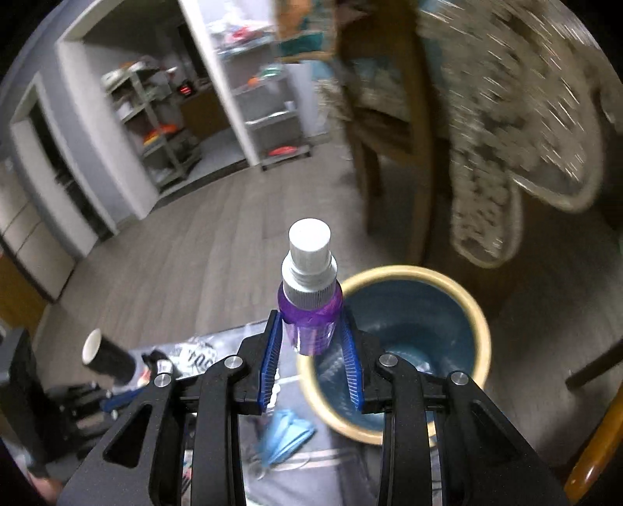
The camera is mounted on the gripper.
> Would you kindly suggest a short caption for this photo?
Gripper holding a small purple spray bottle
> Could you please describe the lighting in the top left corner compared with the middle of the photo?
Darker in the corner
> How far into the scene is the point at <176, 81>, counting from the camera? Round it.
Depth: 232 cm.
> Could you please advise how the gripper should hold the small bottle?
Gently by its sides, keeping it upright
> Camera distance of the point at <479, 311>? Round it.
It's roughly 27 cm from the lens.
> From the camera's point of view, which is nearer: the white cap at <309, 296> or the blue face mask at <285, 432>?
The white cap is the nearer one.
